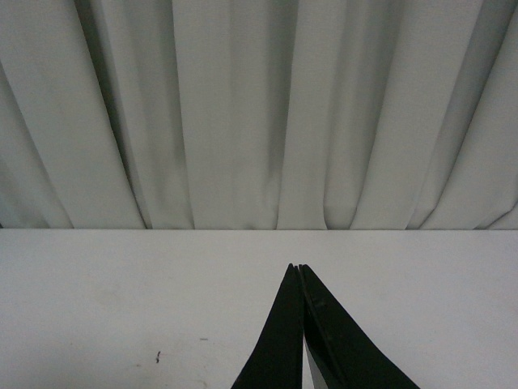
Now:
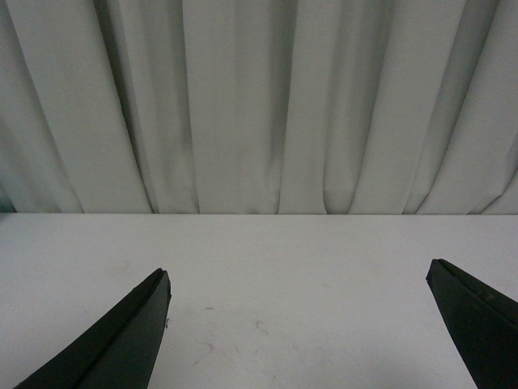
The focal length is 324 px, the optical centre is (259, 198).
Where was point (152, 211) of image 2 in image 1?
[145, 227]
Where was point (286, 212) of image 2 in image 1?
[284, 228]
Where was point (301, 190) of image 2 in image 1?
[301, 206]
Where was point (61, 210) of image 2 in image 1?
[49, 225]
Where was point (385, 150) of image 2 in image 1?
[390, 165]
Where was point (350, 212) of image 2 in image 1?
[351, 228]
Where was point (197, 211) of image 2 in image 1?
[192, 226]
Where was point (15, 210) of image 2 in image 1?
[2, 225]
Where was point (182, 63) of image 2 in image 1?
[173, 75]
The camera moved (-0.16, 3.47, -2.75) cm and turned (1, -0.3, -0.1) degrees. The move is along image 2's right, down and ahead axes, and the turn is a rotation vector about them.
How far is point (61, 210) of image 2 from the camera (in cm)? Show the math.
Match in image 1: (49, 225)
Lens distortion: small
Without the rotation = (49, 225) rotated by (-1, 0.3, 0.1) degrees = (51, 230)
Disparity in y = 230 - 210 = 20 px
Pixels from centre = 230 - 198 = 32 px
Depth = (focal length × move down - pixels from centre × move ahead) / disparity = (324 × 3.47 - 32 × (-2.75)) / 20 = (1124.28 - (-88)) / 20 = 1212.28 / 20 = 60.6 cm
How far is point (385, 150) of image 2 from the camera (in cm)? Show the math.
Match in image 1: (390, 165)
Lens distortion: small
Without the rotation = (390, 165) rotated by (-1, 0.3, 0.1) degrees = (392, 171)
Disparity in y = 171 - 150 = 21 px
Pixels from centre = 171 - 198 = -27 px
Depth = (focal length × move down - pixels from centre × move ahead) / disparity = (324 × 3.47 - (-27) × (-2.75)) / 21 = (1124.28 - 74.25) / 21 = 1050.03 / 21 = 50.0 cm
